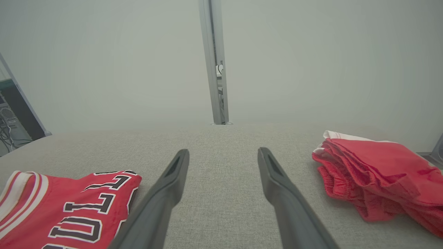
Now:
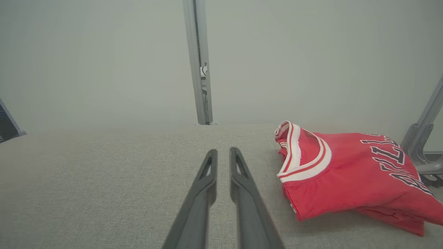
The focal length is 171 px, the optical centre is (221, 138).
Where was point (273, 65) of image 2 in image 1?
[293, 61]
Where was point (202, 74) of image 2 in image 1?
[218, 74]
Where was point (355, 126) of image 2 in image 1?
[384, 125]
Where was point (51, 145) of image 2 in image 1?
[71, 146]
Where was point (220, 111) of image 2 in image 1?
[236, 111]
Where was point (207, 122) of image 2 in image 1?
[223, 122]
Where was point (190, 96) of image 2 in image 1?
[206, 96]
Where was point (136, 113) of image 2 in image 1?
[153, 114]
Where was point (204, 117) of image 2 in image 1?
[220, 117]
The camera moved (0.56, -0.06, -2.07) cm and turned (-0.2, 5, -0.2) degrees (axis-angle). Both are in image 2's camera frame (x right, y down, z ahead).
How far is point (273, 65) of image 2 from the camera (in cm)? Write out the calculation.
Match in image 1: (293, 61)
Lens distortion: small
With the camera's turn undone = (293, 61) rotated by (0.2, -5, 0.2) degrees = (276, 63)
Disparity in x = 276 - 273 = 3 px, too small to triangulate
Depth ≈ 66.5 cm
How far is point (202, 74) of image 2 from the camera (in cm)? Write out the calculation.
Match in image 1: (218, 74)
Lens distortion: small
With the camera's turn undone = (218, 74) rotated by (0.2, -5, 0.2) degrees = (203, 73)
Disparity in x = 203 - 202 = 1 px, too small to triangulate
Depth ≈ 71.1 cm
